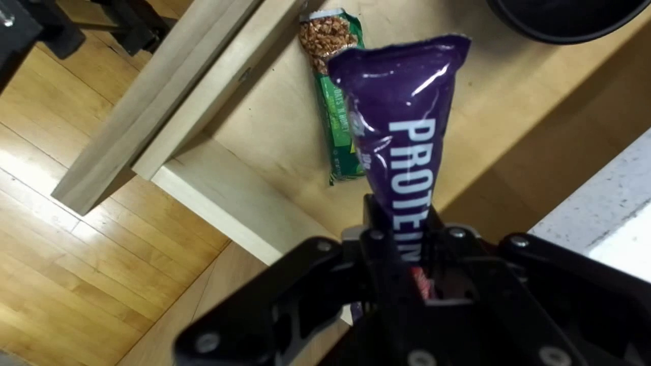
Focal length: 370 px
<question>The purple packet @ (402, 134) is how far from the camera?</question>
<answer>12.3 centimetres</answer>
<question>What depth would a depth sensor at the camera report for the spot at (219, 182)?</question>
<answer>25.2 centimetres</answer>
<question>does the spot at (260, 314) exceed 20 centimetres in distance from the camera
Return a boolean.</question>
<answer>False</answer>
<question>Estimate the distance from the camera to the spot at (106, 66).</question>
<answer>92.9 centimetres</answer>
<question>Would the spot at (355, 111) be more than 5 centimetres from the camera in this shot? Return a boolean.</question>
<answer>True</answer>
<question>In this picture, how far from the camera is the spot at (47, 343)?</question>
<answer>121.0 centimetres</answer>
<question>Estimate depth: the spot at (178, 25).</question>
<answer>17.3 centimetres</answer>
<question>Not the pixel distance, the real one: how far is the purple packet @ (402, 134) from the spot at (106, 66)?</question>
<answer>102.9 centimetres</answer>
